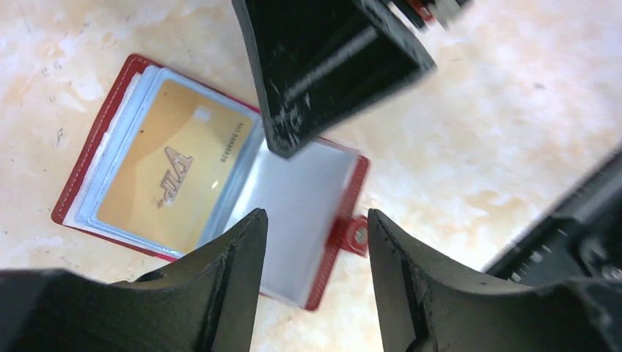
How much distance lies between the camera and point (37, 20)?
0.573 feet

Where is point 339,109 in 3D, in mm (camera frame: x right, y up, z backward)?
(9, 26, -123)

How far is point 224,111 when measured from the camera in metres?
0.183

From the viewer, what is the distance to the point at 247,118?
186mm

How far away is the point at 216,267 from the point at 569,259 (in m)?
0.284

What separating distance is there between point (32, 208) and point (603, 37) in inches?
17.19

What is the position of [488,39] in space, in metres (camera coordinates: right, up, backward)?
(0.134, 0.106, -0.243)

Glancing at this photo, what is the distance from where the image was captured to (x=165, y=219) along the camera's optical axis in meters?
0.175

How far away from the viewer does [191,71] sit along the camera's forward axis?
0.631 ft

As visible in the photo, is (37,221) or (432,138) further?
(432,138)

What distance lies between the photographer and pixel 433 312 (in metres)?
0.065

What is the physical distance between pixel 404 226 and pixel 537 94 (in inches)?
6.19

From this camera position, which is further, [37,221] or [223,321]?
[37,221]

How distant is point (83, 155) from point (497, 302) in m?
0.204

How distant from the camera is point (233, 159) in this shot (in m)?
0.184

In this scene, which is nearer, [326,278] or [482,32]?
[326,278]

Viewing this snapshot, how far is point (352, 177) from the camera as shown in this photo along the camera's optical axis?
193 millimetres

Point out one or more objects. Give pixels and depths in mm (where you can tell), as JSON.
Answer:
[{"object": "pale clear sleeve", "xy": [304, 209]}, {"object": "dark-red card holder", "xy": [110, 125], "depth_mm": 175}, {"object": "yellow-gold credit card", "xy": [172, 172], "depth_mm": 176}]
